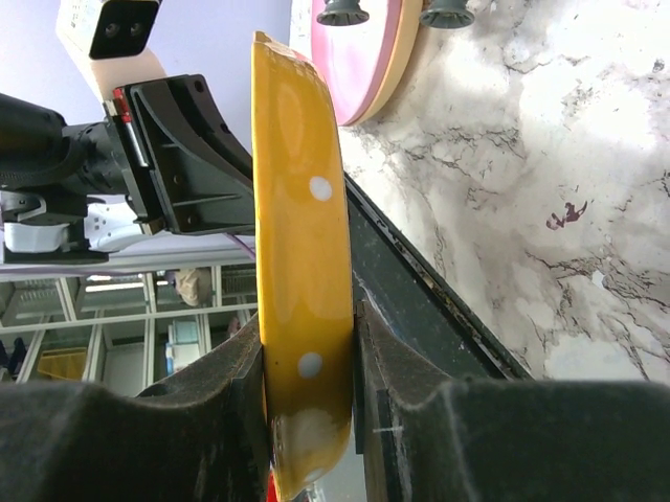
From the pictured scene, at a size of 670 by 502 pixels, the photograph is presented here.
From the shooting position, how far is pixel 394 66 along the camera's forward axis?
301 millimetres

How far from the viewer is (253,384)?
0.09 m

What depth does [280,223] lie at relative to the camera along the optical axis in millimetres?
108

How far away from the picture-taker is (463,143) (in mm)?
273

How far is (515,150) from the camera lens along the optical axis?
231 millimetres

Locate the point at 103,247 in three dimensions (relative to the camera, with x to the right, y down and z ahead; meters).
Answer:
(-0.328, -0.009, 0.568)

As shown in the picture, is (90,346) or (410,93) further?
(90,346)

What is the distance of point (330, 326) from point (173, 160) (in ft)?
0.68

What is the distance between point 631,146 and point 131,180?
28.0 centimetres

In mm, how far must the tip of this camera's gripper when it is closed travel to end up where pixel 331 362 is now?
35

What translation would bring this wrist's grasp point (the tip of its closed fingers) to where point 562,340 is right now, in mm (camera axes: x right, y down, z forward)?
(122, 25, 61)

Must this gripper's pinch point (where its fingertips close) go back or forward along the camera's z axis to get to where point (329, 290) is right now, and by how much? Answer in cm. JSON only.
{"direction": "back", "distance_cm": 3.5}

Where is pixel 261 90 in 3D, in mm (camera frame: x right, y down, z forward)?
(-20, -43, 107)

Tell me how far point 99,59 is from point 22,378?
3.10m

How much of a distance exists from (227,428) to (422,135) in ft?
0.96

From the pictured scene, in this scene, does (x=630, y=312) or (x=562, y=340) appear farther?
(x=562, y=340)

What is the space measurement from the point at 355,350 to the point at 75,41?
250 millimetres

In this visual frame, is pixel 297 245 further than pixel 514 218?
No

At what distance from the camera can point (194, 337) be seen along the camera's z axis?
109.71 inches

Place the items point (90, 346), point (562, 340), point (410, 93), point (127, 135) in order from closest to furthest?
point (562, 340) → point (127, 135) → point (410, 93) → point (90, 346)

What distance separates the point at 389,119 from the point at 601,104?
0.20 m

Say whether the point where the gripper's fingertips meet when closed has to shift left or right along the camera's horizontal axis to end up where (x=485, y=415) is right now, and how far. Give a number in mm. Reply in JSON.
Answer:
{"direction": "right", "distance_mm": 17}

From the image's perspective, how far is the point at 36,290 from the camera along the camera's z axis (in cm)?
261.3

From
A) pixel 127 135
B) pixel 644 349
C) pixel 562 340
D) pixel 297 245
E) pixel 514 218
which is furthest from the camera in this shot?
pixel 127 135

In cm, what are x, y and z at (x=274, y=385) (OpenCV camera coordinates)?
(-1.6, 3.3, 10.3)

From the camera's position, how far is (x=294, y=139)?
11.0 cm

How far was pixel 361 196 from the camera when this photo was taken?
0.43 metres
